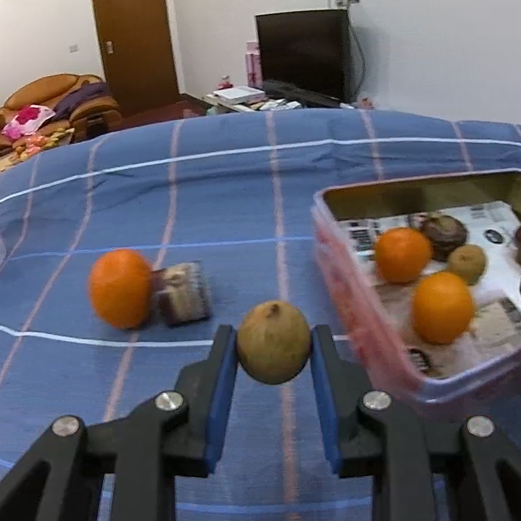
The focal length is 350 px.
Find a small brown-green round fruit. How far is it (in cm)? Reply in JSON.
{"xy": [274, 342], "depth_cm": 10.5}
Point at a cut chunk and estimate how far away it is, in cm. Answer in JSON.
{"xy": [182, 294], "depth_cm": 18.3}
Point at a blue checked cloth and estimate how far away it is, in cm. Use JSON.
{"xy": [57, 399], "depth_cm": 15.2}
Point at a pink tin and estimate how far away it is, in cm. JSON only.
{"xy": [373, 342], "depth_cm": 14.4}
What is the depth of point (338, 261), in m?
0.180
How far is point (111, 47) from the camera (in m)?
3.257
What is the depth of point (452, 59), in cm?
101.2
